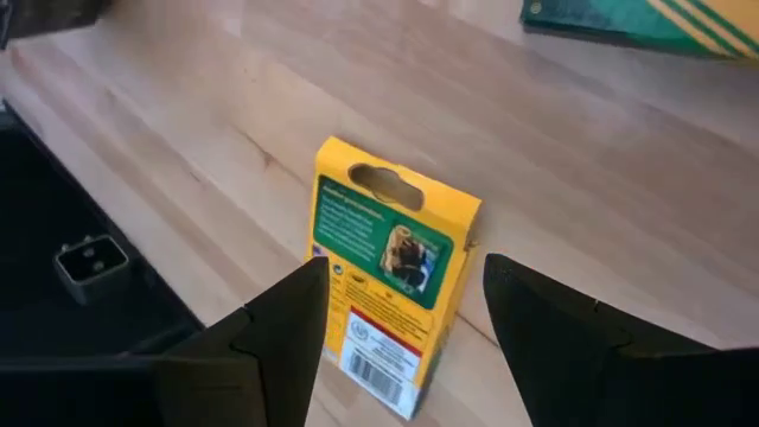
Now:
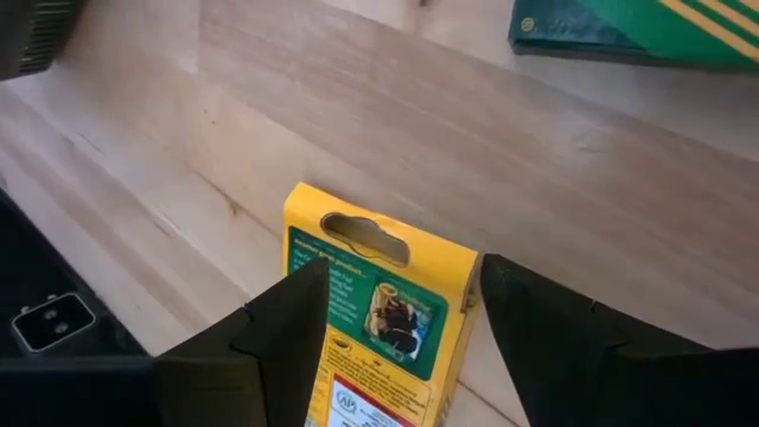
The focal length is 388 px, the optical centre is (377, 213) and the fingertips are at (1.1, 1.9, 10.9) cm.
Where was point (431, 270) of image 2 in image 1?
[441, 214]
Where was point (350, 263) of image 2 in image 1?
[371, 208]
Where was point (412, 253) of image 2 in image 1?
[426, 199]
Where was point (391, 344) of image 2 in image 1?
[403, 279]
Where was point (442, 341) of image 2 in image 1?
[446, 275]
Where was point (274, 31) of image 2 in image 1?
[315, 1]
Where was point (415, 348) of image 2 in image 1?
[423, 281]
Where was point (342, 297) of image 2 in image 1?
[362, 237]
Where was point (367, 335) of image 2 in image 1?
[382, 271]
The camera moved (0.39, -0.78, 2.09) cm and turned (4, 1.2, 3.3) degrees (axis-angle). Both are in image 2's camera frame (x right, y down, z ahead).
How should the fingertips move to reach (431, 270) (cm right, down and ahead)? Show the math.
Same point in image 1: (441, 214)
Lens distortion: small
With the camera's turn undone = (441, 214) rotated by (-4, -1.2, -3.3) degrees = (434, 238)
Disparity in y = 238 − 270 = -32 px
Pixels from centre = 238 − 213 = 25 px
Depth = (focal length × move down − pixels from centre × move ahead) ÷ disparity = (388 × (-0.78) − 25 × 2.09) ÷ (-32) = (-302.64 − 52.25) ÷ (-32) = -354.89 ÷ (-32) = 11.1 cm
Right of the camera = (x − centre x) × depth ÷ focal length = (431 − 377) × 11.1 ÷ 388 = 1.5 cm
Down from the camera = (y − centre y) × depth ÷ focal length = (270 − 213) × 11.1 ÷ 388 = 1.6 cm
From the fingertips = (right, down, depth) − fingertips = (1.5, 1.6, 11.1) − (1.1, 1.9, 10.9) = (0.4, -0.3, 0.2) cm
Would closing now pinch that exact spot? yes
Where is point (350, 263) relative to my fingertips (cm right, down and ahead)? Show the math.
Same point in image 1: (371, 208)
Lens distortion: small
With the camera's turn undone = (371, 208) rotated by (-4, -1.2, -3.3) degrees = (363, 236)
Disparity in y = 236 − 263 = -27 px
Pixels from centre = 236 − 213 = 23 px
Depth = (focal length × move down − pixels from centre × move ahead) ÷ disparity = (388 × (-0.78) − 23 × 2.09) ÷ (-27) = (-302.64 − 48.07) ÷ (-27) = -350.71 ÷ (-27) = 13.0 cm
Right of the camera = (x − centre x) × depth ÷ focal length = (350 − 377) × 13.0 ÷ 388 = -0.9 cm
Down from the camera = (y − centre y) × depth ÷ focal length = (263 − 213) × 13.0 ÷ 388 = 1.7 cm
From the fingertips = (right, down, depth) − fingertips = (-0.9, 1.7, 13.0) − (1.1, 1.9, 10.9) = (-2.0, -0.2, 2.1) cm
Would closing now pinch that exact spot? no
